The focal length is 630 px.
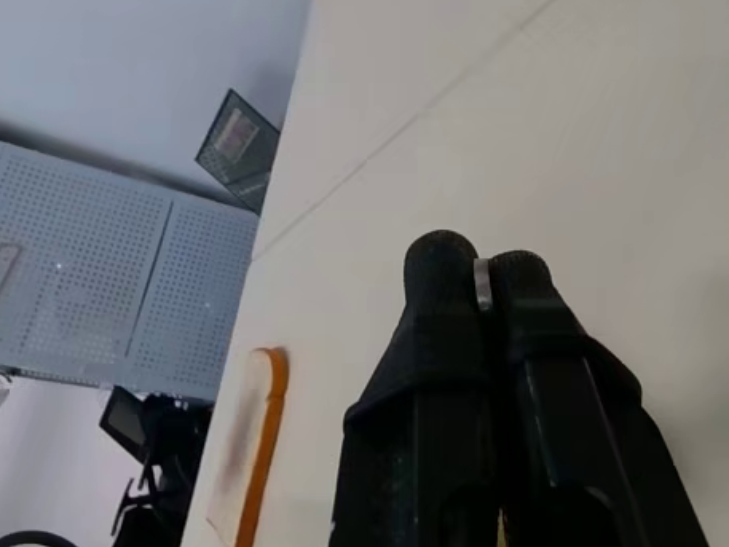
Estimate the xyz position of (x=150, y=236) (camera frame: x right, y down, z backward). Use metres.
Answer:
(-0.506, -0.088, -1.530)

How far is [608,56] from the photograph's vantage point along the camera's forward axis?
0.654ft

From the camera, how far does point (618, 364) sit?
6.8 cm

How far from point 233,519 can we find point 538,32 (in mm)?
354

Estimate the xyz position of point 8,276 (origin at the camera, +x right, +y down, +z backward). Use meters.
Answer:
(-0.761, 0.006, -1.399)

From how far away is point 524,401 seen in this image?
6.3cm

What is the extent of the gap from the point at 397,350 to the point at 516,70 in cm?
21.8

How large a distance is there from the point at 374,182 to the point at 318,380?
0.127 m

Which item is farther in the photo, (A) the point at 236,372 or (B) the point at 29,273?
(B) the point at 29,273

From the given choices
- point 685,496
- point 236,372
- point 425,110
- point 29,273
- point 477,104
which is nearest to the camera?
point 685,496

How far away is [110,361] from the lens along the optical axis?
57.33 inches

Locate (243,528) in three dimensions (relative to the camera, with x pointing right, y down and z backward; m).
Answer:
(-0.076, 0.163, -0.415)

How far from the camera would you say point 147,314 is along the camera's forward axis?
149.8cm

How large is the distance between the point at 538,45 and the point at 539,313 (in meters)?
0.204

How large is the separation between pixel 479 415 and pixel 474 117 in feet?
0.802

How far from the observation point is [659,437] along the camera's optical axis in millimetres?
63

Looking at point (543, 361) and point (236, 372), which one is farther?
point (236, 372)

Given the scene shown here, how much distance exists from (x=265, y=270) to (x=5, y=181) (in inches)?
42.67

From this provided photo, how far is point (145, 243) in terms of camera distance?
1.524 meters

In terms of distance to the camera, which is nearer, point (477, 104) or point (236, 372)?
point (477, 104)

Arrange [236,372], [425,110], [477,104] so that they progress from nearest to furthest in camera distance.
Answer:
[477,104] < [425,110] < [236,372]

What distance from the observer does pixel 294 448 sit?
1.299 feet

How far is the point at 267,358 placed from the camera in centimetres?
46.7
